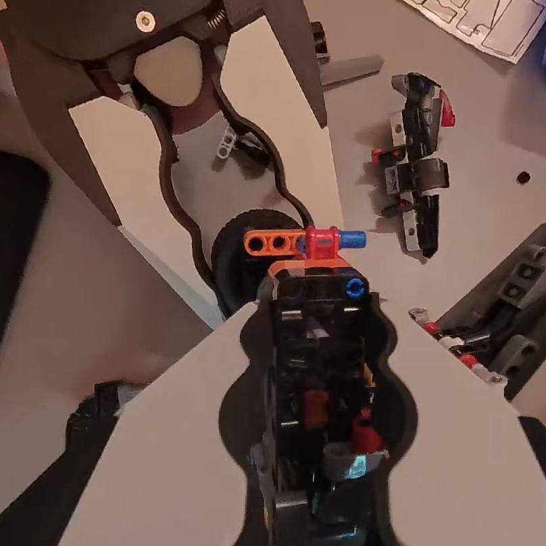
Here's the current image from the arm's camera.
Input: Which one is closer to the lens, the small black pin located at x=522, y=177 or the dark lego car located at x=319, y=383, in this image?
Output: dark lego car
Input: Say the depth of the spot at pixel x=416, y=45. (Unit: cm) Just the number.
Output: 40.3
Input: Give me the depth of the spot at pixel x=384, y=84. (Unit: cm) Just the number.
Output: 39.2
Input: Say which is more distant from the camera: the spot at pixel x=449, y=151 or the spot at pixel x=424, y=388.
Output: spot at pixel x=449, y=151
Input: Which one is closer to the lens, the spot at pixel x=234, y=1 or the spot at pixel x=162, y=522, in this image?
Output: spot at pixel x=162, y=522
Input: what is distance of the spot at pixel x=292, y=121 to the camera
(Unit: cm) Just the number.
Output: 20.6
Input: What's the 3D distance the dark lego car located at x=319, y=383 to the small black pin located at x=522, y=177? (Unit: cm) Just the number.
Output: 29.9
